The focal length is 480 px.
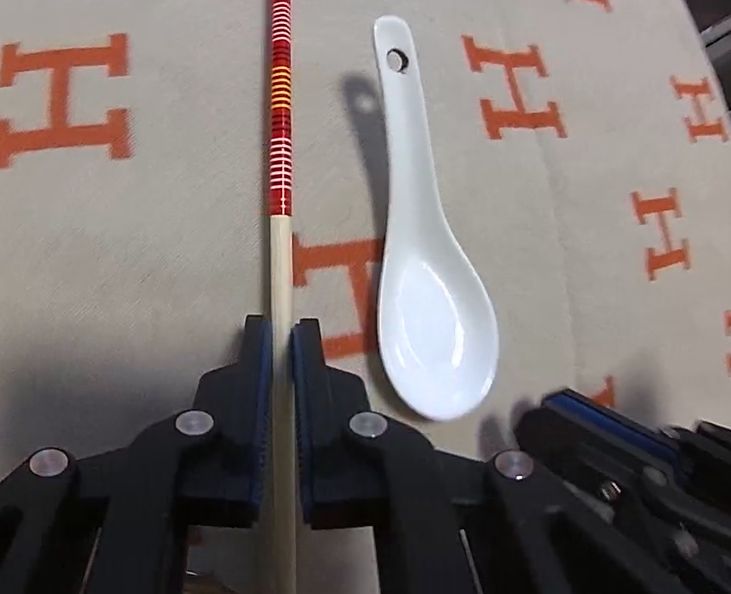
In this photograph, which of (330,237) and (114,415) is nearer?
(114,415)

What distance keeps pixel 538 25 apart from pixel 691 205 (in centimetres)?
13.6

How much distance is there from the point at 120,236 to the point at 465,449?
132 millimetres

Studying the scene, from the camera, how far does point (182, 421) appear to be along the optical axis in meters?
0.082

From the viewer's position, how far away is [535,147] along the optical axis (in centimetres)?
17.8

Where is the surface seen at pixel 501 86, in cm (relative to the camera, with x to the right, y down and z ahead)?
(5.8, -8.2, 17.4)

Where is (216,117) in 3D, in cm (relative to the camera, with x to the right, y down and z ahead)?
(-4.5, -5.4, 13.2)

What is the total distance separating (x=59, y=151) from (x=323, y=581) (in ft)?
0.524

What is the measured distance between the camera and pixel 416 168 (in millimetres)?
139

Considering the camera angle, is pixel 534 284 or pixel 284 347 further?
pixel 534 284

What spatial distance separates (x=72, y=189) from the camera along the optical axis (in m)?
0.116

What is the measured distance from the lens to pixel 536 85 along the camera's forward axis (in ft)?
0.597

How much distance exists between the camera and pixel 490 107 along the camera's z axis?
17.1 centimetres

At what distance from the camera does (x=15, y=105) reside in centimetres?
10.7

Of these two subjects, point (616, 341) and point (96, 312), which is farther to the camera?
point (616, 341)

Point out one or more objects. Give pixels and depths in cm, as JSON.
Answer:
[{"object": "white soup spoon", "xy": [432, 273], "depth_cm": 14.8}, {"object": "beige blanket", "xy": [158, 25], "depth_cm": 12.5}, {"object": "chopstick", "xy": [279, 118], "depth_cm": 13.2}]

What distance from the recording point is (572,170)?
186mm

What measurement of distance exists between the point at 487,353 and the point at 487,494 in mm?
79
